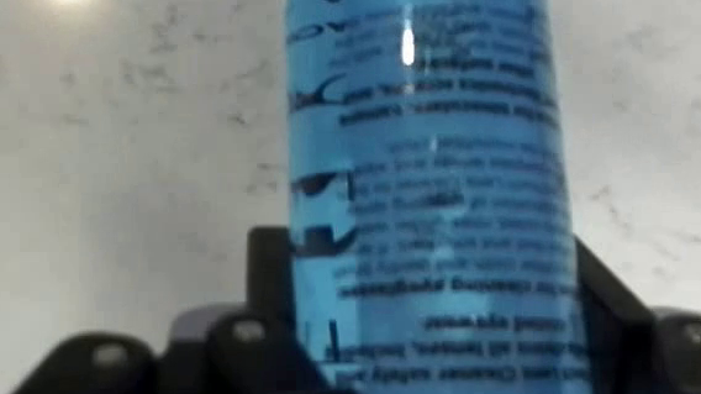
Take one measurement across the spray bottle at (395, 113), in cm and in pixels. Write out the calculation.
Physical size: about 4.3 cm
Endpoints: (288, 125), (556, 97)
Size in pixels = sqrt((556 - 288)^2 + (125 - 97)^2) = 269 px
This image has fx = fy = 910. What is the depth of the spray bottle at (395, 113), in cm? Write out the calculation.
Distance from the camera = focal length * physical size / size in pixels = 910 * 4.3 / 269 = 14.5 cm
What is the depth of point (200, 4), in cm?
23.4
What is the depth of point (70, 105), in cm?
23.0
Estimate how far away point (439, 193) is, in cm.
13.5
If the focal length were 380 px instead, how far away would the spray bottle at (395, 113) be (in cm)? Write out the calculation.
Distance from the camera = focal length * physical size / size in pixels = 380 * 4.3 / 269 = 6.1 cm
